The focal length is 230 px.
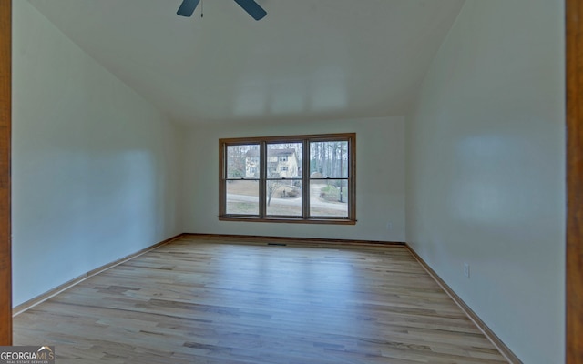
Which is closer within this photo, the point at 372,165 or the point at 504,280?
the point at 504,280

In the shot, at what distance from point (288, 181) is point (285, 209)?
575 mm

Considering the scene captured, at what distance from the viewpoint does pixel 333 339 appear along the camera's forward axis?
1.72 meters

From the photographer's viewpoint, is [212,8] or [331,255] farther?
[331,255]

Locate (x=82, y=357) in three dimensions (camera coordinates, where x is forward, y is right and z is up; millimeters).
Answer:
(1560, -1422, -1193)

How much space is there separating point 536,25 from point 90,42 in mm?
4035

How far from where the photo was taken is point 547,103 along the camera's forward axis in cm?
125

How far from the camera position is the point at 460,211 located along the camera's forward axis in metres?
2.15

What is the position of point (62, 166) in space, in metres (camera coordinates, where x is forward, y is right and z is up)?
(2.56, -2.56, 0.17)

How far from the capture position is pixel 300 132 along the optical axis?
4477 millimetres

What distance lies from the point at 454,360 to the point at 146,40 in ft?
13.3

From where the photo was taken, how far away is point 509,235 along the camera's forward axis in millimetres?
1530

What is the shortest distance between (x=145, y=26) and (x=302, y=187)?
327 cm

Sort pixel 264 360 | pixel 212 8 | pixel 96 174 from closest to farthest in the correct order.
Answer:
1. pixel 264 360
2. pixel 212 8
3. pixel 96 174

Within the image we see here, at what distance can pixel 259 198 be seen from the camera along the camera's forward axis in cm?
474

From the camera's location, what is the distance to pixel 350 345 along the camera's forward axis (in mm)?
1662

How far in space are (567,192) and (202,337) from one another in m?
2.16

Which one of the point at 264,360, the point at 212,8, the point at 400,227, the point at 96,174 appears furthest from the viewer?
the point at 400,227

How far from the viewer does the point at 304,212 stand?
4520mm

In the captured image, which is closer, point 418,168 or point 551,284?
point 551,284

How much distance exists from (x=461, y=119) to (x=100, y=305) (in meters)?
3.82

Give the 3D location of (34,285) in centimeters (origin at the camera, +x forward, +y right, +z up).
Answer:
(226, -254, -102)

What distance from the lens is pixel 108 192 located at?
316cm
